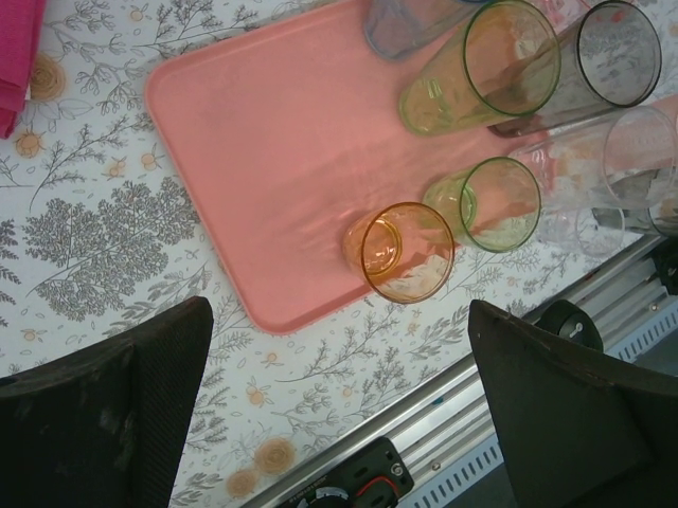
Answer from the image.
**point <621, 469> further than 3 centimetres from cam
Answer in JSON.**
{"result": true}

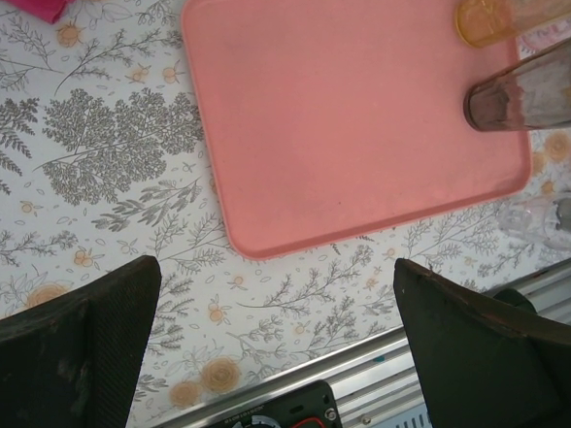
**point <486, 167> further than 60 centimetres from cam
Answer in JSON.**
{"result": false}

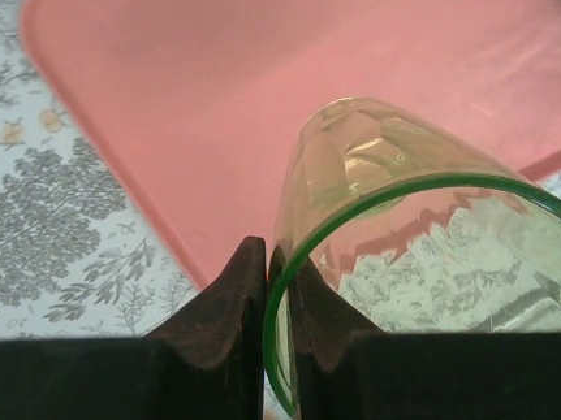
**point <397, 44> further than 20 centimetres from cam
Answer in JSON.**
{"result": true}

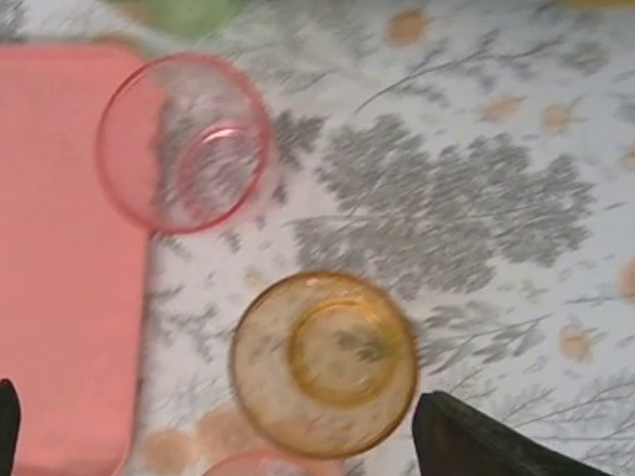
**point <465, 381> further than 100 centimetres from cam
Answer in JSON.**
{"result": false}

